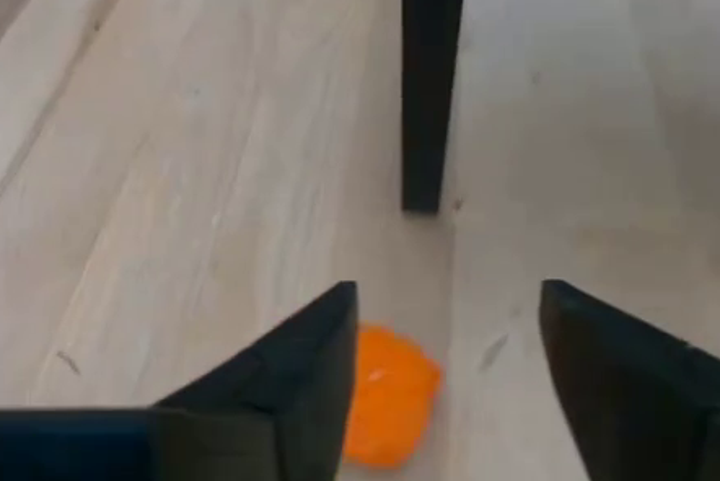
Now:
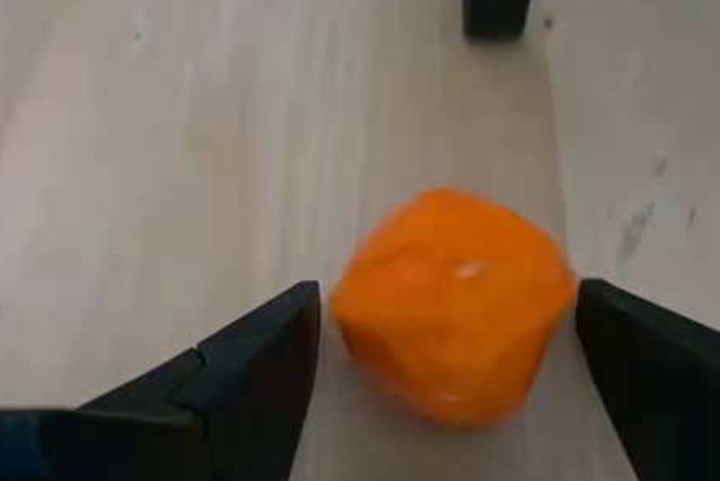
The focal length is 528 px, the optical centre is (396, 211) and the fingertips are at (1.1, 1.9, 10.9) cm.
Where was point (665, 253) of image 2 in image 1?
[509, 370]
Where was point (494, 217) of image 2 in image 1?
[393, 348]
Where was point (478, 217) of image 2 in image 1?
[385, 346]
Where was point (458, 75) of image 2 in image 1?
[394, 239]
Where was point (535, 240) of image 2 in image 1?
[425, 359]
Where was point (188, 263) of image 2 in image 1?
[205, 353]
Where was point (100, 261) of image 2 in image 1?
[147, 347]
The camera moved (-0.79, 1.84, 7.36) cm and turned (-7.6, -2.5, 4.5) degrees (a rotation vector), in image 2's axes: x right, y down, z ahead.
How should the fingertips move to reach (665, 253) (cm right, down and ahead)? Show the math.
In image 1: (509, 370)
Lens distortion: small
Corrected for the turn = (509, 370) rotated by (7.6, 2.5, -4.5) degrees = (539, 288)
Parallax in x = 539 - 665 = -126 px
Pixels from centre = 539 - 396 = 143 px
Depth = (focal length × move right - pixels from centre × move ahead) / parallax = (528 × (-0.79) - 143 × 7.36) / (-126) = (-417.12 - 1052.48) / (-126) = -1469.6 / (-126) = 11.7 cm
Right of the camera = (x - centre x) × depth / focal length = (665 - 396) × 11.7 / 528 = 6.0 cm
Down from the camera = (y - centre y) × depth / focal length = (253 - 211) × 11.7 / 528 = 0.9 cm
From the fingertips = (right, down, depth) - fingertips = (6.0, 0.9, 11.7) - (1.1, 1.9, 10.9) = (4.9, -1.0, 0.8) cm
Would the fingertips close on that exact spot? maybe
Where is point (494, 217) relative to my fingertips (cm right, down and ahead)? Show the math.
In image 1: (393, 348)
Lens distortion: small
Corrected for the turn = (393, 348) rotated by (7.6, 2.5, -4.5) degrees = (424, 274)
Parallax in x = 424 - 494 = -70 px
Pixels from centre = 424 - 396 = 28 px
Depth = (focal length × move right - pixels from centre × move ahead) / parallax = (528 × (-0.79) - 28 × 7.36) / (-70) = (-417.12 - 206.08) / (-70) = -623.2 / (-70) = 8.9 cm
Right of the camera = (x - centre x) × depth / focal length = (494 - 396) × 8.9 / 528 = 1.7 cm
Down from the camera = (y - centre y) × depth / focal length = (217 - 211) × 8.9 / 528 = 0.1 cm
From the fingertips = (right, down, depth) - fingertips = (1.7, 0.1, 8.9) - (1.1, 1.9, 10.9) = (0.6, -1.8, -2.0) cm
Would the fingertips close on that exact spot? no
